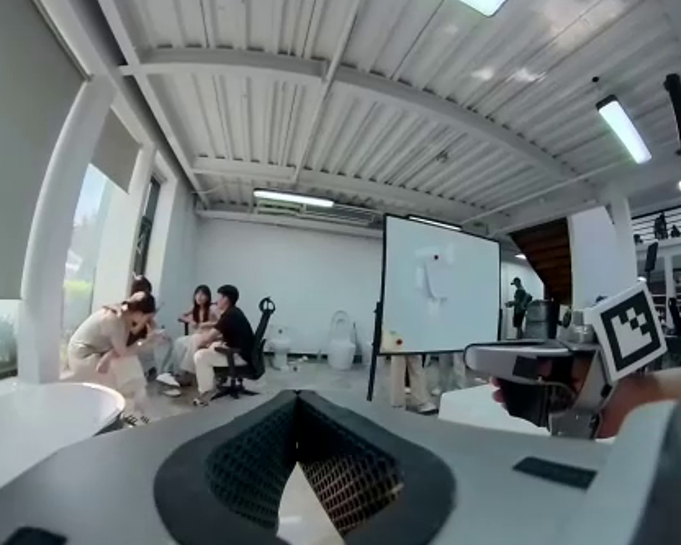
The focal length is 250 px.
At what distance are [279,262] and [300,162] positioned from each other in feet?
7.22

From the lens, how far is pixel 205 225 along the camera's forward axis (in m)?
4.10

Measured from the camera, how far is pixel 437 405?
2.85 metres

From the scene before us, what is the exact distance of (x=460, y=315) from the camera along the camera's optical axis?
1.82 meters

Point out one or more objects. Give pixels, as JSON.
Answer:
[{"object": "ribbed white ceiling", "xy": [310, 33]}]

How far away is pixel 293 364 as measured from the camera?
403.6cm

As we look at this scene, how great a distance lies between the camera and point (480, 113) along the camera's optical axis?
2.06 meters

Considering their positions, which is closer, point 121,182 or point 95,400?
point 95,400

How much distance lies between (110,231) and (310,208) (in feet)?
10.47

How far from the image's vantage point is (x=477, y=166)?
3.00m

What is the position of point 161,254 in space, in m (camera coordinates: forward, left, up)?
(2.615, 2.247, 0.230)

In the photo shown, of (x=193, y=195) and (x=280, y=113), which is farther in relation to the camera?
(x=193, y=195)

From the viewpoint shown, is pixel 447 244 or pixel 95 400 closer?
pixel 95 400

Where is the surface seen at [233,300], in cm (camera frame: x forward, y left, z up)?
(229.0, 105.6, -28.3)

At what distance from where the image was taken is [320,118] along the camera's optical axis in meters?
2.26

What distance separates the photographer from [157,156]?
7.040ft

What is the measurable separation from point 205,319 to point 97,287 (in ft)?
4.25

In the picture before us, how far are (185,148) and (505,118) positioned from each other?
3.49 m
